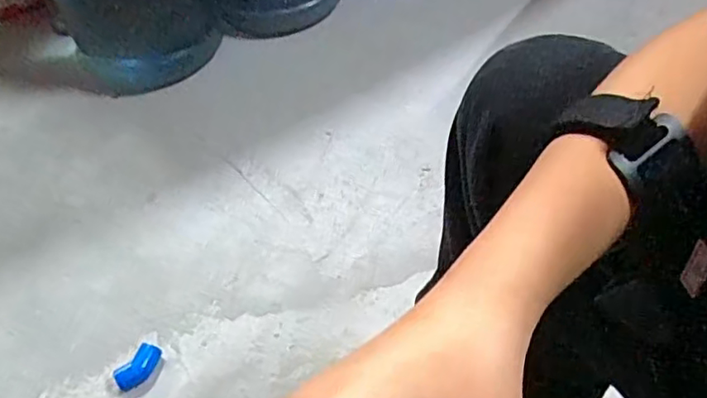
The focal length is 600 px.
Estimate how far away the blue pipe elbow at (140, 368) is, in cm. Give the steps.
Edge pixels: (117, 389), (159, 347)
Actual size ≈ 6.6 cm
Size in the image = √((159 - 117)² + (389 - 347)²) = 59 px
Depth = focal length · actual size / size in the image = 600 · 6.6 / 59 = 67.1 cm
